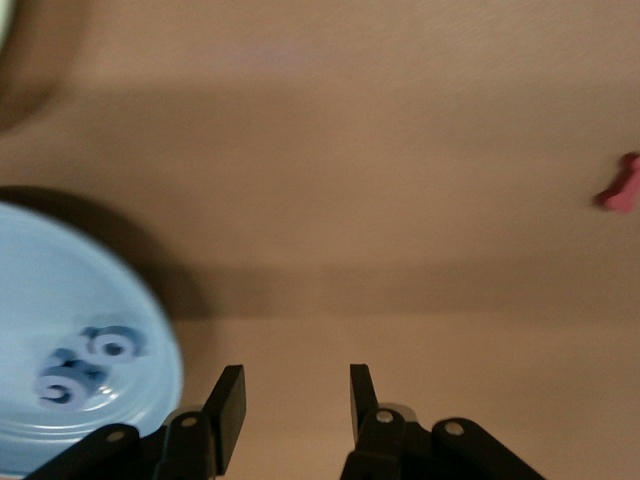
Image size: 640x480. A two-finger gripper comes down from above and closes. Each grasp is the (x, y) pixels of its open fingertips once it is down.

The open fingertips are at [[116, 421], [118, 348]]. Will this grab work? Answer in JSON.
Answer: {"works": false, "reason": "misses"}

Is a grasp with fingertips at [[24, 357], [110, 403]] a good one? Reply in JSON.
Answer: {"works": true}

